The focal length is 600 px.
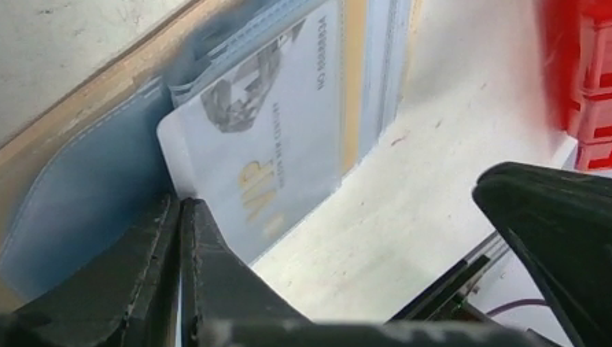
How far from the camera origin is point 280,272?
24.7 cm

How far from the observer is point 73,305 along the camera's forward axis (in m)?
0.077

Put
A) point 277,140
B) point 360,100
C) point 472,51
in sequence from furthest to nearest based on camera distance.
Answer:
point 472,51, point 360,100, point 277,140

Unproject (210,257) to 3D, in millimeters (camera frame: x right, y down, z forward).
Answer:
(-16, 14, 100)

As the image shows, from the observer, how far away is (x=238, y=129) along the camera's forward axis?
0.147 metres

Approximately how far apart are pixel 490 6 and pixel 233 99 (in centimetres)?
17.2

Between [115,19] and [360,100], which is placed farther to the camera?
[360,100]

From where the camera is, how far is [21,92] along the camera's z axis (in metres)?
0.101

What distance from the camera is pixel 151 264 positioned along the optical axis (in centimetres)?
9.6

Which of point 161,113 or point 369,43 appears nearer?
point 161,113

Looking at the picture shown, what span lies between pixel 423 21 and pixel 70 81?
14.9 cm

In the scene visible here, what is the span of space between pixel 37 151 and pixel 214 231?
3.8cm

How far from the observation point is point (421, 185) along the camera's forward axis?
339mm

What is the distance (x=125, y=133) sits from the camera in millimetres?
123

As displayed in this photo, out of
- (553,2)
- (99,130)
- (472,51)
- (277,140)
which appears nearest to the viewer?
(99,130)

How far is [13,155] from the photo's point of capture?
0.106 meters

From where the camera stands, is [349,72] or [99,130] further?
[349,72]

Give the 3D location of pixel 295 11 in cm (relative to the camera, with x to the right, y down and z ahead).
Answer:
(-0.3, -3.8, 13.9)

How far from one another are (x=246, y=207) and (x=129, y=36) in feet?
0.235

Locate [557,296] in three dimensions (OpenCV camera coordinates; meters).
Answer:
(0.077, 0.038, 0.202)

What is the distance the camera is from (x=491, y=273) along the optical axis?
700 mm

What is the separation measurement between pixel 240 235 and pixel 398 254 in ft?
0.717

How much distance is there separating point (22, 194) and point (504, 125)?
0.355 metres
